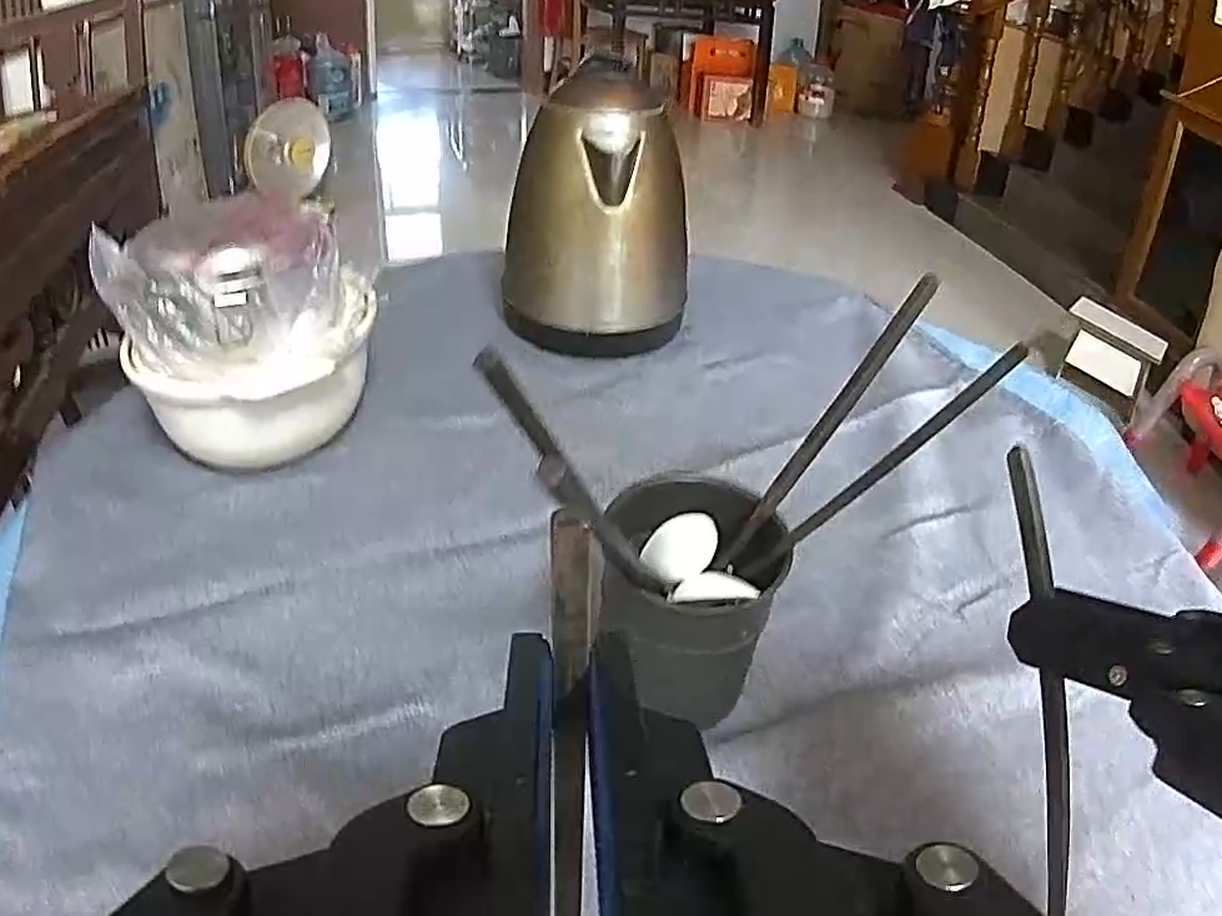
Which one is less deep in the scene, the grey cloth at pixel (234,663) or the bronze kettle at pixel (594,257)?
The grey cloth
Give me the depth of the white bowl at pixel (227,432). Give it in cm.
Approx. 46.7 centimeters
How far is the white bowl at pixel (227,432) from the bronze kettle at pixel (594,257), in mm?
Approx. 299 millimeters
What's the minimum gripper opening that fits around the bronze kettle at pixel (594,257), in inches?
Approx. 5.6 inches
